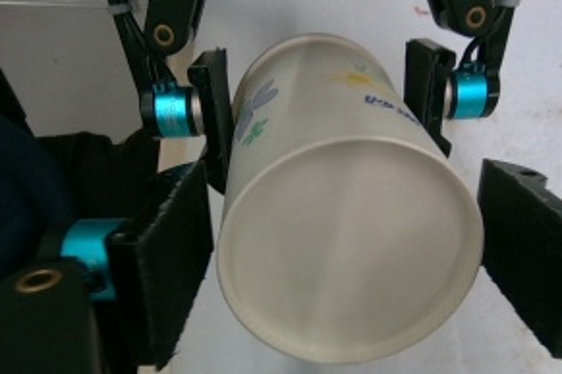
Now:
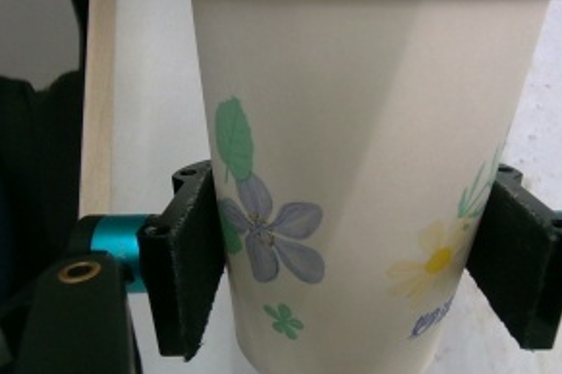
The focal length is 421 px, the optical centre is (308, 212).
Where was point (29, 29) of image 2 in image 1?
[107, 93]
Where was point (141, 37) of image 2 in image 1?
hidden
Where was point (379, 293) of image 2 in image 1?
[424, 315]
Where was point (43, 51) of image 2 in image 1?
[116, 111]
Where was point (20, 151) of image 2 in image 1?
[98, 196]
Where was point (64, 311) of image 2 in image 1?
on the gripper
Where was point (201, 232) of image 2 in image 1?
on the gripper
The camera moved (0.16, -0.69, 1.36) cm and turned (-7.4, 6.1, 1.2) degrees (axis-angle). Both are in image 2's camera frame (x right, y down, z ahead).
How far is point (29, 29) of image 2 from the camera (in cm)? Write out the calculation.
Match in image 1: (107, 93)
Lens distortion: small
Without the rotation = (107, 93) rotated by (7.4, -6.1, -1.2) degrees = (34, 27)
Disparity in x = 34 - 29 = 5 px, too small to triangulate
Estimated depth ≈ 94.1 cm
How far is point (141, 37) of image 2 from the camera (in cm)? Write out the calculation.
Match in image 1: hidden, so can't triangulate
Estimated depth ≈ 20.0 cm
